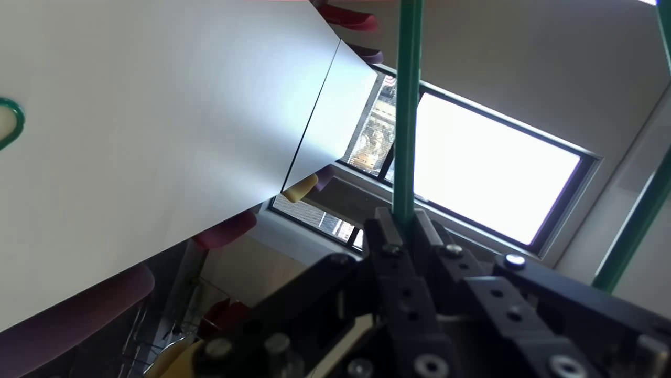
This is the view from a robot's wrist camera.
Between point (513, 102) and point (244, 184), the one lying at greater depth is point (513, 102).
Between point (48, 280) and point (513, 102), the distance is 11 feet.
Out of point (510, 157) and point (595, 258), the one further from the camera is point (510, 157).
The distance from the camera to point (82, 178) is 2 feet.
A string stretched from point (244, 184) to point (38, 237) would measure 2 feet.
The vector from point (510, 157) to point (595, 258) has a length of 4 feet.
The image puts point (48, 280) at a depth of 2 feet.
